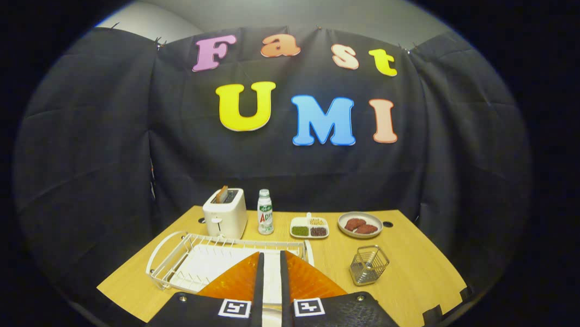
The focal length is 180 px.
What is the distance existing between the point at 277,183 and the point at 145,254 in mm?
745

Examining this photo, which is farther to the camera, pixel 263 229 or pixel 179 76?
pixel 179 76

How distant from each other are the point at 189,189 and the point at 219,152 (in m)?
0.32

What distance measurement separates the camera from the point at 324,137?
0.94 m

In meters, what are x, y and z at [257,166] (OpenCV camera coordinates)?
(-0.170, 0.018, 0.931)

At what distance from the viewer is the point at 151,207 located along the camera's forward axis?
0.82 meters

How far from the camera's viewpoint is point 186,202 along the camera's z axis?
912 millimetres

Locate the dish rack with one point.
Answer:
(176, 252)

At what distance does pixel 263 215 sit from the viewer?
595mm

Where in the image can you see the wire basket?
[368, 264]

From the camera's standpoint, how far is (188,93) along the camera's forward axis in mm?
861

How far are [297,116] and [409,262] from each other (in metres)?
0.90

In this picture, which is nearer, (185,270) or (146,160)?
(185,270)

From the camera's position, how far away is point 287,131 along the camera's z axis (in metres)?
0.93

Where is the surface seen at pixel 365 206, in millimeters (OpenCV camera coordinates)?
(462, 280, 984)

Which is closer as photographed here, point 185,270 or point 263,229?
point 185,270

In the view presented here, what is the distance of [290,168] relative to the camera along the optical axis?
94.4 centimetres

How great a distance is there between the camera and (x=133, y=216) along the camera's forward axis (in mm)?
661

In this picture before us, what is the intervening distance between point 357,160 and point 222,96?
85.6 centimetres
